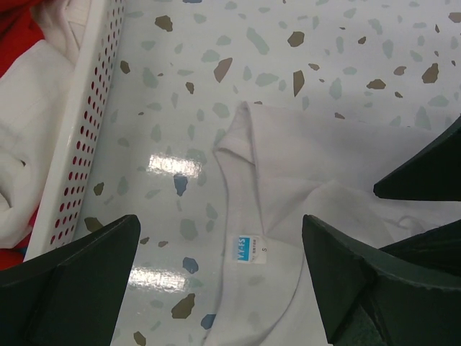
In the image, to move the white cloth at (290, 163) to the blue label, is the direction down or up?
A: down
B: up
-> A
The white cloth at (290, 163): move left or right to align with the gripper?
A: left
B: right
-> A
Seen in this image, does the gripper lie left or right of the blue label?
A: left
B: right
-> A
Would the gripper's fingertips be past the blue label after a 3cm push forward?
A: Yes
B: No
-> B
